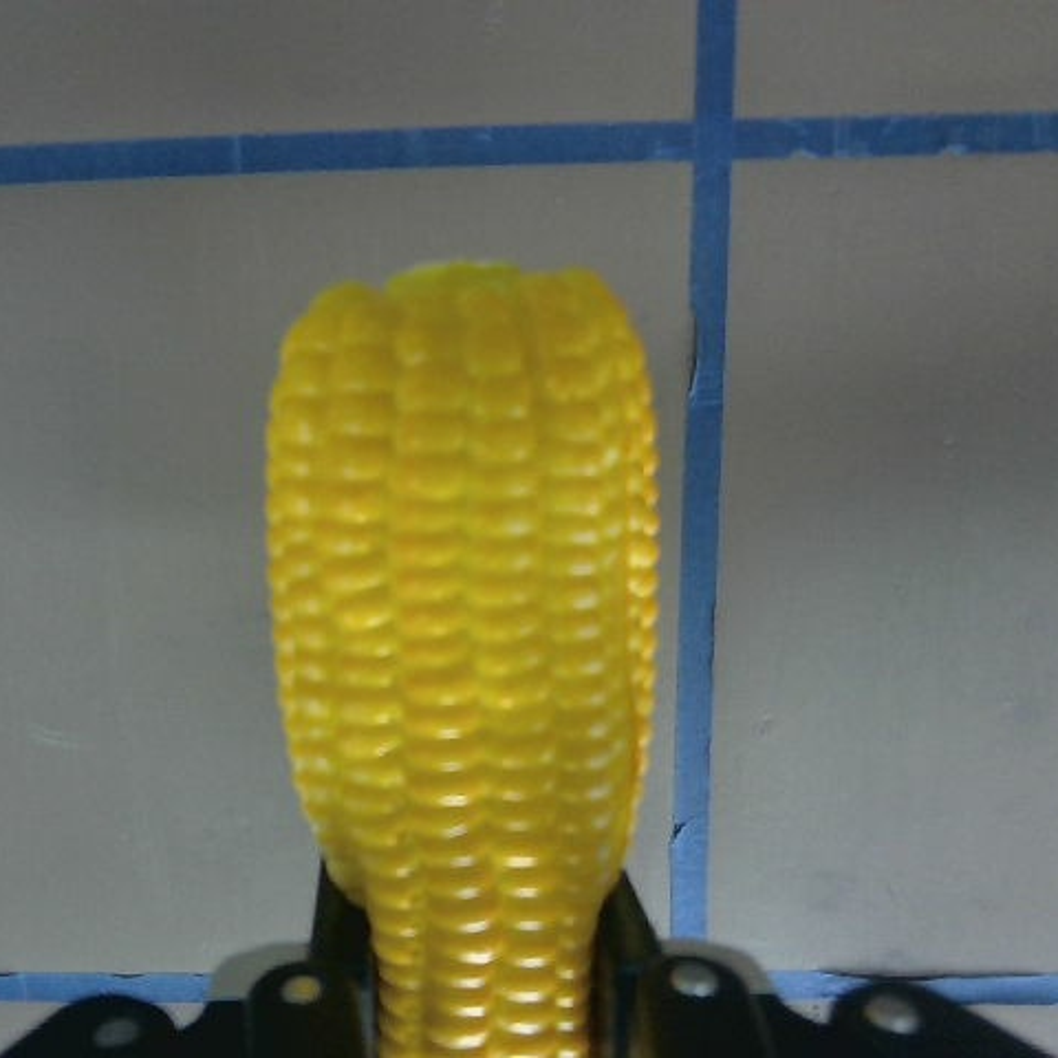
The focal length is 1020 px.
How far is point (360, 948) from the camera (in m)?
0.124
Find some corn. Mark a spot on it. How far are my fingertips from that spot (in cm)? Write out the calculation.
Where the fingertips would meet: at (464, 898), depth ≈ 16.0 cm
Corn: at (463, 457), depth ≈ 11.8 cm
Forward = object depth - fingertip depth = 11.8 - 16.0 = -4.2 cm
Right of the fingertips ≈ -0.3 cm
Down from the fingertips ≈ -6.7 cm
Total distance = sqrt(forward^2 + right^2 + down^2) = sqrt((-4.2)^2 + (-0.3)^2 + (-6.7)^2) = 7.9 cm
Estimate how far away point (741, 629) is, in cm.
28.1
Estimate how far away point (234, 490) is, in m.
0.279
